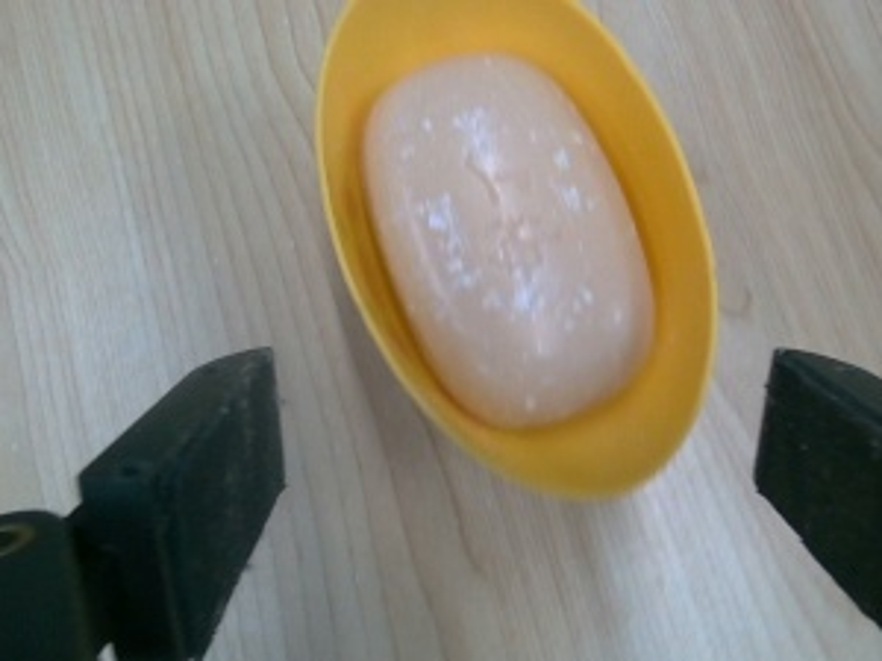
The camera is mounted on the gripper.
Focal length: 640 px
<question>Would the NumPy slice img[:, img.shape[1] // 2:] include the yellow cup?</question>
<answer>Yes.</answer>
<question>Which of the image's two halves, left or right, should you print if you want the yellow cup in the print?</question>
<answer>Right.</answer>
